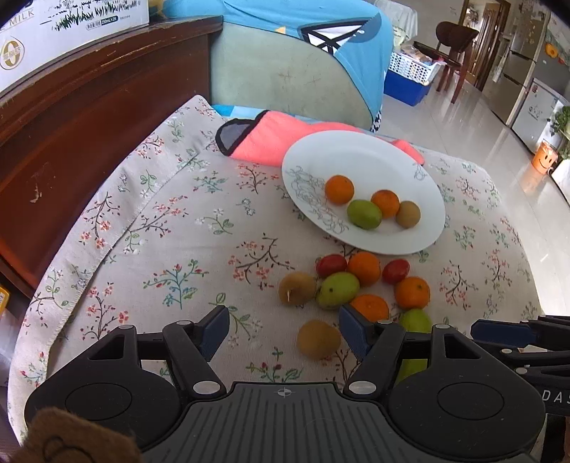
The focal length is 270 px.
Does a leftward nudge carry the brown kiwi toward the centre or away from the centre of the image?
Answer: Toward the centre.
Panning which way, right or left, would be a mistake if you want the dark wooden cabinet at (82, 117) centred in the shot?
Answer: Right.
